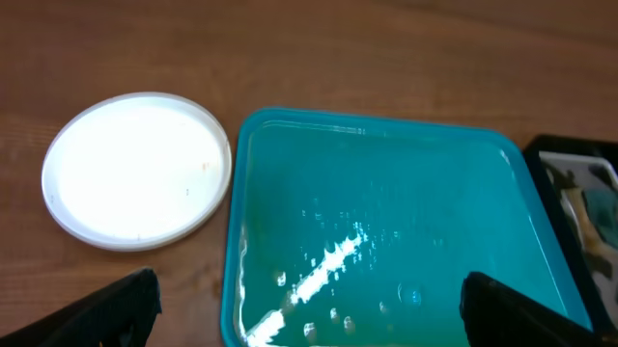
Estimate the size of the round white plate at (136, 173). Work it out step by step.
Actual size ≈ 19.1 cm
Edges: (42, 171), (230, 171)
Size in the image = 230 - 42 = 188 px
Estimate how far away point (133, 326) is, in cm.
8.3
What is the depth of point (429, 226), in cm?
39.1
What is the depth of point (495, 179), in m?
0.447
